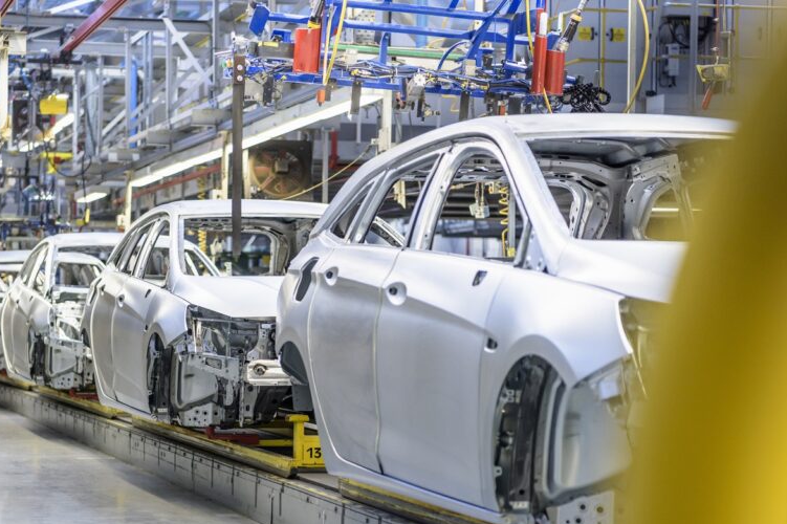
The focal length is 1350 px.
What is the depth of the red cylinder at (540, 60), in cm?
879.7
